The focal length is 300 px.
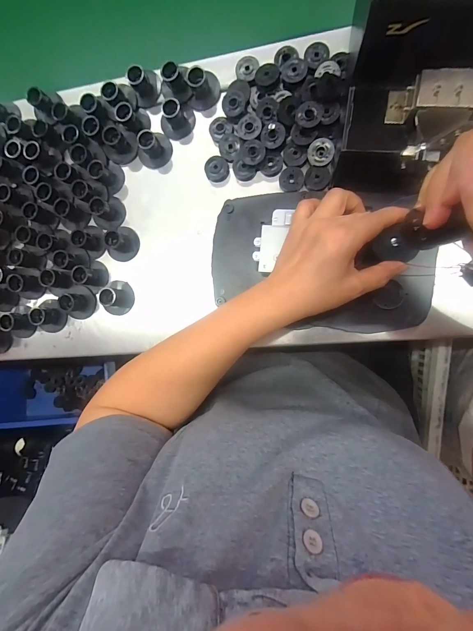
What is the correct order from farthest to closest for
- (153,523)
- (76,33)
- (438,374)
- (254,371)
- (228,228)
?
1. (76,33)
2. (438,374)
3. (254,371)
4. (228,228)
5. (153,523)

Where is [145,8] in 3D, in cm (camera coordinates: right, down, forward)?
(-18.2, -61.4, 59.7)

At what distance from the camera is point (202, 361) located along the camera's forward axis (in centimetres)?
28.3

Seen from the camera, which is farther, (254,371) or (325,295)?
(254,371)

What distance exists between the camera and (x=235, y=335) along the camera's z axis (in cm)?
27.1

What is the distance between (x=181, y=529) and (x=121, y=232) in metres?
0.309

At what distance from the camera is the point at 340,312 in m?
0.317

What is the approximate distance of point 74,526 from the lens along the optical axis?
0.600 feet

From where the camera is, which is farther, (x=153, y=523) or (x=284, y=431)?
(x=284, y=431)

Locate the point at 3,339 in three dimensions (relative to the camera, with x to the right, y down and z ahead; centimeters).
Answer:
(-29.8, 3.0, 38.2)

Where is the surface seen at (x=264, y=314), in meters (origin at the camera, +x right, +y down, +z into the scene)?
(0.025, -0.001, 0.267)

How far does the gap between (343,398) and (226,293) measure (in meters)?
0.192

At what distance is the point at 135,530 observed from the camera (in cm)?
18.7

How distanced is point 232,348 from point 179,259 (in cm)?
54.9

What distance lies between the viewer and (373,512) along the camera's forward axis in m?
0.211

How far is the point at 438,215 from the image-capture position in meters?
0.173

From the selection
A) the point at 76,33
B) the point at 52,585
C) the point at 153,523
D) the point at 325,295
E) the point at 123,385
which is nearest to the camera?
the point at 52,585

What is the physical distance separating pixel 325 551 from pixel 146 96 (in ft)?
1.567

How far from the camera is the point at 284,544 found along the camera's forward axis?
0.186 m

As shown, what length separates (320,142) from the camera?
0.315m

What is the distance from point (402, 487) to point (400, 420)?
0.206m

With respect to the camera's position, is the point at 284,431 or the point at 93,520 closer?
the point at 93,520

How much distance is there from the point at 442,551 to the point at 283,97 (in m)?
0.409
